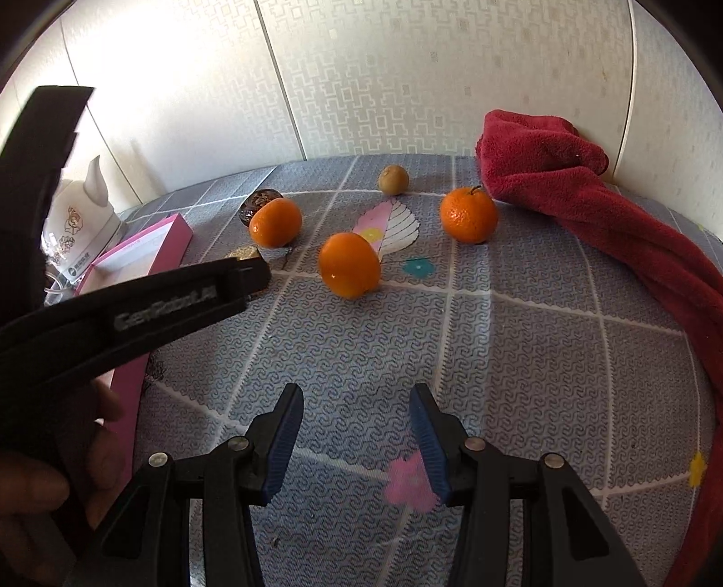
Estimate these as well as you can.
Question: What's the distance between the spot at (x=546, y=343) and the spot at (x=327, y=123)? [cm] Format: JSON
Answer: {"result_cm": 30.0}

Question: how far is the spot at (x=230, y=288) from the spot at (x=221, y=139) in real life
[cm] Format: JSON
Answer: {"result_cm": 33.8}

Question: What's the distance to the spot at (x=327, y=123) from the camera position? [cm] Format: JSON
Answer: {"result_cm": 27.6}

